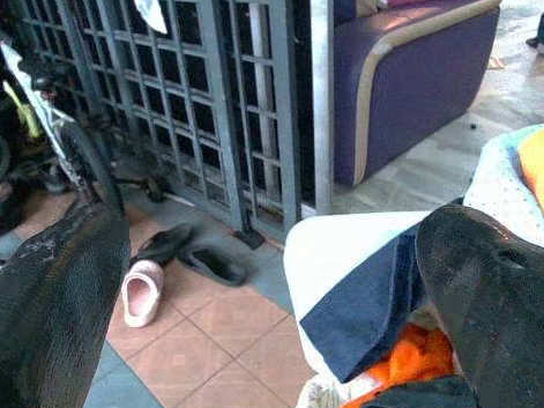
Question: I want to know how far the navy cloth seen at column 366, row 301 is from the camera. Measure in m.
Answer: Maybe 0.266 m.

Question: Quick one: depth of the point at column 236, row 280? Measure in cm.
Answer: Looks like 114.3 cm.

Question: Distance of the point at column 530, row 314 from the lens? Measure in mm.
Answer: I'd estimate 70 mm.

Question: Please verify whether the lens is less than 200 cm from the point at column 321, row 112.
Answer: yes

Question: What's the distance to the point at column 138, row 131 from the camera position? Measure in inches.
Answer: It's roughly 58.6 in from the lens.

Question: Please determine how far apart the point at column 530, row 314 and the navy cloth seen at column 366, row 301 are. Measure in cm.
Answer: Roughly 20.1 cm in a straight line.

